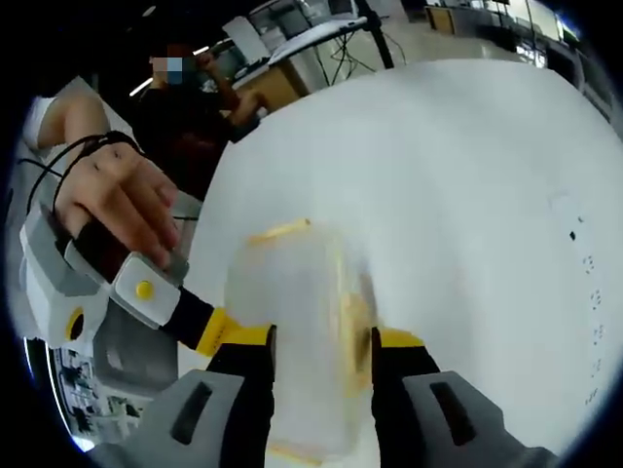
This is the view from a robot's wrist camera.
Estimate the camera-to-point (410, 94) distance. 11.1 in
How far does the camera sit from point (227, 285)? 10.4 in
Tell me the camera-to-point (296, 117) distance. 15.7 in
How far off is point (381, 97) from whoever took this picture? 12.2 in
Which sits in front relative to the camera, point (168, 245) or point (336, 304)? Point (168, 245)
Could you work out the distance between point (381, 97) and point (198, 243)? 17.6 in
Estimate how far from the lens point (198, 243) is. 13.8 in
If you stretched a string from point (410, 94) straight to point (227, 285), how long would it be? 17.3 in
